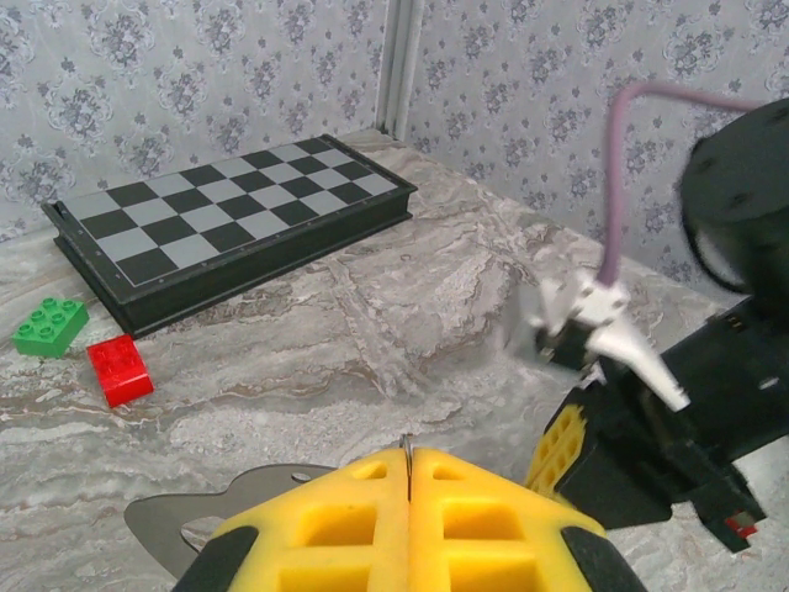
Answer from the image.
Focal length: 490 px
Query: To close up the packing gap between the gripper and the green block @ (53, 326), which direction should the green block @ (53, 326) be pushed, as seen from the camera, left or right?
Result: right
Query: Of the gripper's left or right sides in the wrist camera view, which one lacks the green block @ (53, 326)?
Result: right
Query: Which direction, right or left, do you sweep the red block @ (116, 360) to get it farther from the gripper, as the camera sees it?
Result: left
